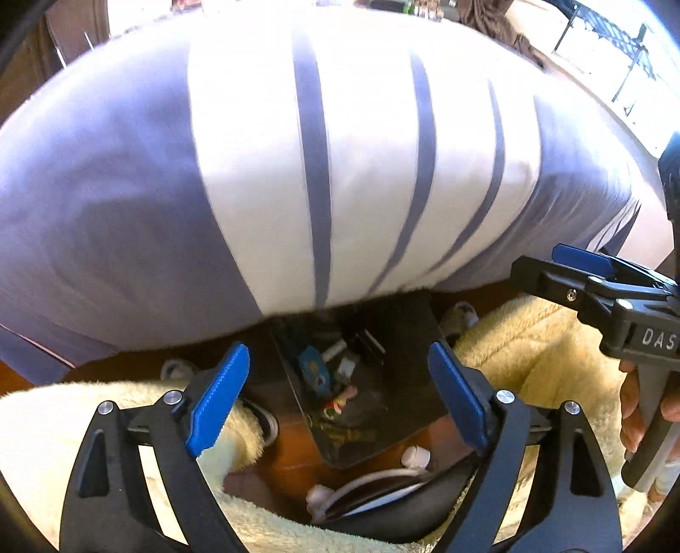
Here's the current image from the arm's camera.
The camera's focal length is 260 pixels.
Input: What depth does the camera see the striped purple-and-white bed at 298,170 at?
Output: 10.2 cm
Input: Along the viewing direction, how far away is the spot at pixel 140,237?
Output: 9.5 cm
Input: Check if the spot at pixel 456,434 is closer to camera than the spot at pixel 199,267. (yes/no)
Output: no
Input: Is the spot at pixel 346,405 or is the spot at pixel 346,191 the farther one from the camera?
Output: the spot at pixel 346,405
